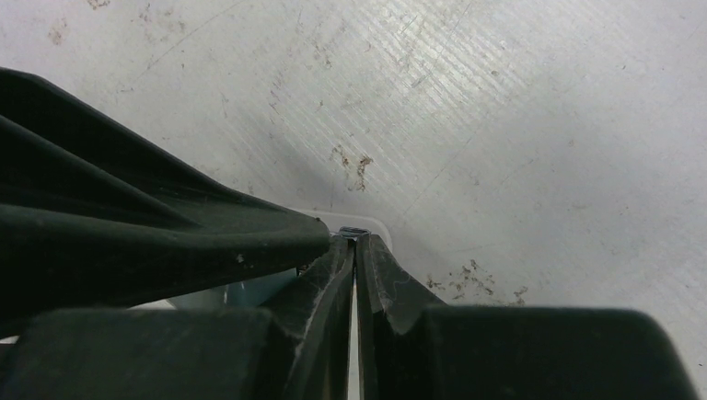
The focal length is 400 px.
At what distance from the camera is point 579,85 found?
0.443ft

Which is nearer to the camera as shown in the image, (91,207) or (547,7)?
(91,207)

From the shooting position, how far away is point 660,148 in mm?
130

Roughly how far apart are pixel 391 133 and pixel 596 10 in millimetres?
81

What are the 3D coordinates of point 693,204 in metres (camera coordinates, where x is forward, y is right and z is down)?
(0.130, 0.114, 0.002)

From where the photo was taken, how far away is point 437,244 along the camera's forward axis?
0.161 m

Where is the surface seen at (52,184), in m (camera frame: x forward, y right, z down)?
(0.088, -0.066, -0.003)

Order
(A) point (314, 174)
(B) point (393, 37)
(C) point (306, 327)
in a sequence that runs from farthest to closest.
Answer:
(A) point (314, 174) > (B) point (393, 37) > (C) point (306, 327)

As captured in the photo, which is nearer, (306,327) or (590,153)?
(306,327)

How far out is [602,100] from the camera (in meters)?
0.133

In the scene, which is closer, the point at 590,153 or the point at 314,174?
the point at 590,153

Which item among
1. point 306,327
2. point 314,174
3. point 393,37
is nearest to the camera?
point 306,327

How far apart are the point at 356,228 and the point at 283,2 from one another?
0.325 feet

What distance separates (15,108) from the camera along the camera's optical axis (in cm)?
9.1

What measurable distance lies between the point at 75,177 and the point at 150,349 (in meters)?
0.076

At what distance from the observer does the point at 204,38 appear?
0.587ft

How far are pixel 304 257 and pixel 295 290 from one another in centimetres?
2.3

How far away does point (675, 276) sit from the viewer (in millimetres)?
135

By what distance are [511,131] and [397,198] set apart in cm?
5.0

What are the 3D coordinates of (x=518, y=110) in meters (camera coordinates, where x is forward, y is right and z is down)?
(0.142, 0.060, -0.032)

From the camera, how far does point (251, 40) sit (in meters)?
0.172

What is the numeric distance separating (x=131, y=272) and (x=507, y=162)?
0.410 feet

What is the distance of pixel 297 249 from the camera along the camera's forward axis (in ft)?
0.357
